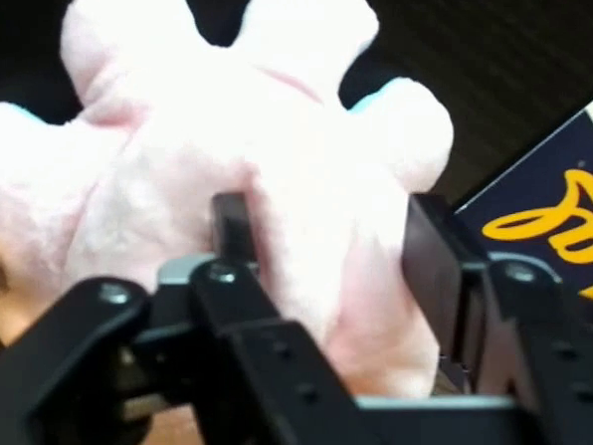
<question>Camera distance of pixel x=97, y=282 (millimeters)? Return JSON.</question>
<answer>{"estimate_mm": 118}</answer>
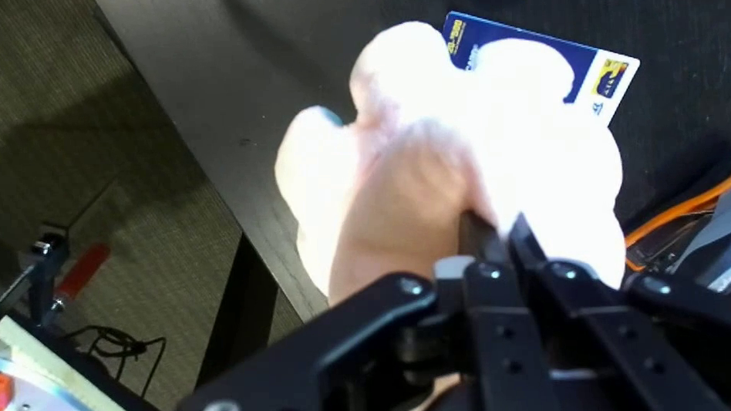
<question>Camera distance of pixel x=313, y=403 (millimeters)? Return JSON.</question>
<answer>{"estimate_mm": 90}</answer>
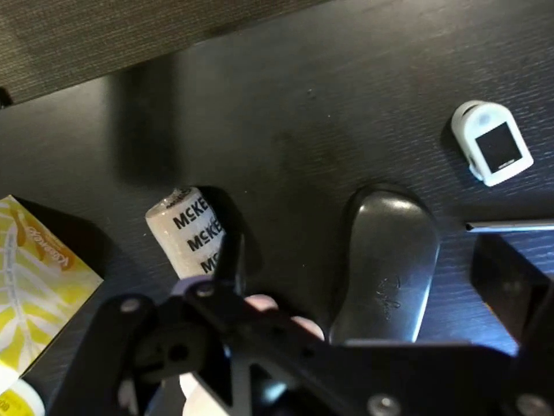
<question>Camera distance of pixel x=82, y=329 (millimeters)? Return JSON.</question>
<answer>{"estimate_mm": 429}</answer>
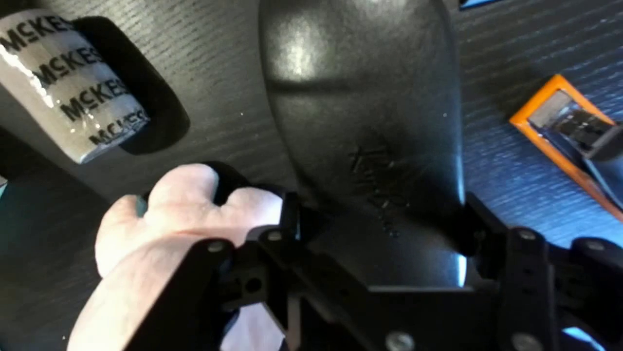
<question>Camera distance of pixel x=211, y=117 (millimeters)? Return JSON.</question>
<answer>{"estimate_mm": 244}</answer>
